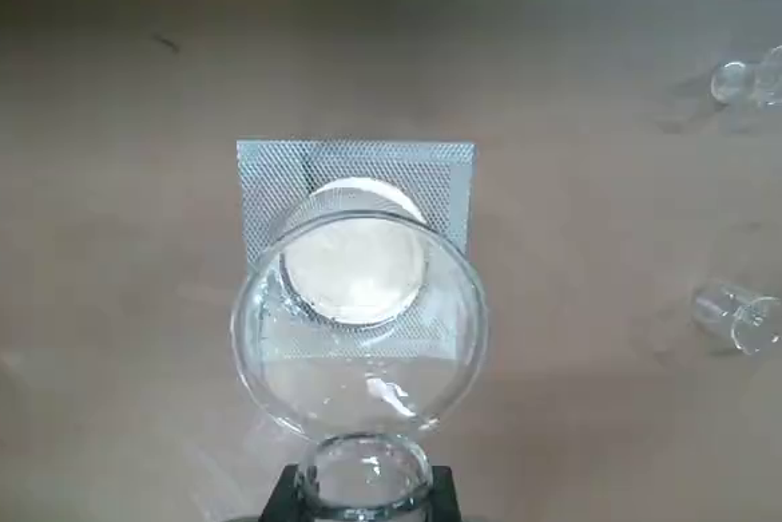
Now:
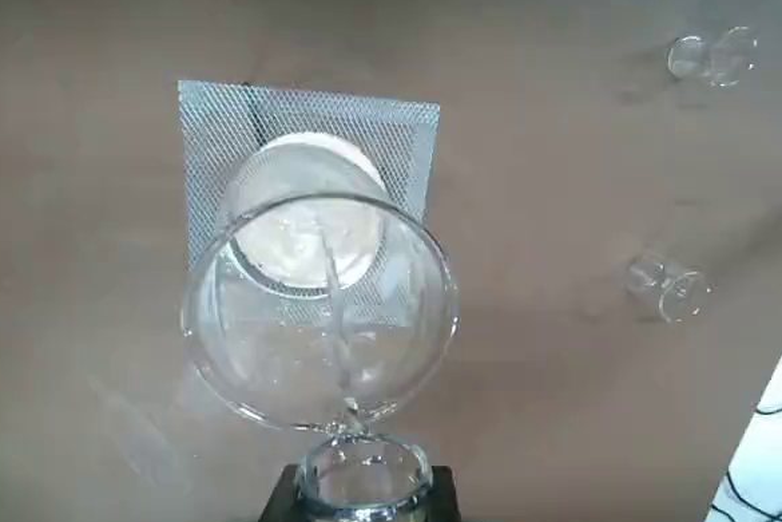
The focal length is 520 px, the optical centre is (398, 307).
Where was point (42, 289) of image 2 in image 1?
[125, 342]
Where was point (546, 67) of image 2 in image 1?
[582, 106]
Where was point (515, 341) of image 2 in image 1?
[576, 380]
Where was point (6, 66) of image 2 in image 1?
[101, 149]
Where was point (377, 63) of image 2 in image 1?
[419, 117]
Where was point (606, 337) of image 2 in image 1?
[675, 373]
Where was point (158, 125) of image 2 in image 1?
[224, 188]
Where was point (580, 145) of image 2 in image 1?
[626, 177]
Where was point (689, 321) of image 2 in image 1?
[767, 353]
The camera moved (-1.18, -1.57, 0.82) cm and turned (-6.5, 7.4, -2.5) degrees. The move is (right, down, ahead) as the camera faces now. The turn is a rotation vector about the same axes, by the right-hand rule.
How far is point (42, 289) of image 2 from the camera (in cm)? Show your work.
In image 1: (125, 342)
Lens distortion: small
With the camera's turn undone = (125, 342) rotated by (6.5, -7.4, 2.5) degrees = (32, 269)
Shift in y = 269 - 289 = -20 px
Pixels from centre = 269 - 307 = -38 px
Depth = (focal length × move down - pixels from centre × move ahead) / shift = (520 × (-1.57) - (-38) × 0.82) / (-20) = (-816.4 - (-31.16)) / (-20) = -785.24 / (-20) = 39.3 cm
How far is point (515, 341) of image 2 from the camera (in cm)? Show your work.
In image 1: (576, 380)
Lens distortion: small
With the camera's turn undone = (576, 380) rotated by (6.5, -7.4, 2.5) degrees = (500, 325)
Shift in y = 325 - 341 = -16 px
Pixels from centre = 325 - 307 = 18 px
Depth = (focal length × move down - pixels from centre × move ahead) / shift = (520 × (-1.57) - 18 × 0.82) / (-16) = (-816.4 - 14.76) / (-16) = -831.16 / (-16) = 51.9 cm
